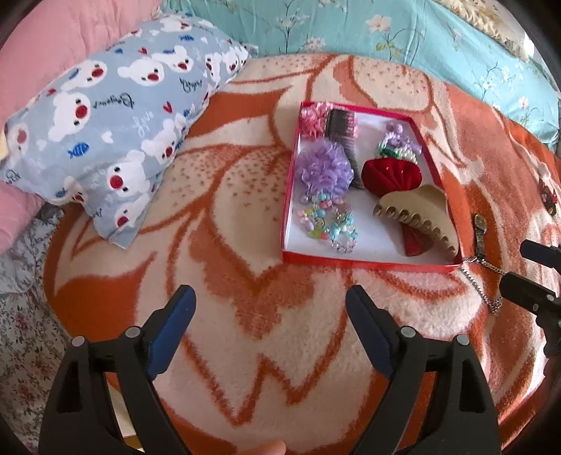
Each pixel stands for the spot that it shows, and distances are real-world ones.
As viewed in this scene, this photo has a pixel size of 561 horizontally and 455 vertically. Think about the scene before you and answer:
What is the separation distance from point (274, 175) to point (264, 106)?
7.39 inches

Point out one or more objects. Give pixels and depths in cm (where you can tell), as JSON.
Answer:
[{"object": "blue bear-print pillow", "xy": [105, 140], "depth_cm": 20.3}, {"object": "red-rimmed box", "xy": [368, 261], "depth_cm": 19.0}, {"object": "wristwatch", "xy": [479, 233]}, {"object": "purple scrunchie", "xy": [324, 170], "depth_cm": 23.8}, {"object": "silver chain", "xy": [482, 291]}, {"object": "floral sheet", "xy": [21, 343]}]

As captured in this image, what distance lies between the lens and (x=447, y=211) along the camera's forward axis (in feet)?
0.603

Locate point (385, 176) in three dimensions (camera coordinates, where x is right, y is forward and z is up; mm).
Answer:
(141, 233, 64)

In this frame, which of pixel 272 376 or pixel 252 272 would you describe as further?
pixel 252 272

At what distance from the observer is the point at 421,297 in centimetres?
18.0

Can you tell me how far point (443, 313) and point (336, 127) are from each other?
284 mm

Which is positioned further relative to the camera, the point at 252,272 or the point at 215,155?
the point at 215,155

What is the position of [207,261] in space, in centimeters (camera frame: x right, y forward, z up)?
(-6.8, 22.9, -3.6)

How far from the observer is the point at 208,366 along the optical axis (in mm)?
170

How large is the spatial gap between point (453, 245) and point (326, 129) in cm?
23.0

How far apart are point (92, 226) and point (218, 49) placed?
42.6cm

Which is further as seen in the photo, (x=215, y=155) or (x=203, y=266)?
(x=215, y=155)

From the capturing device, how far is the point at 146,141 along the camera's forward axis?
0.251 meters

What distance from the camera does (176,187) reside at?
300mm

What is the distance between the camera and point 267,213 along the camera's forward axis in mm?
257

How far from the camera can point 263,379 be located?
0.162 m

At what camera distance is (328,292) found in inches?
7.85
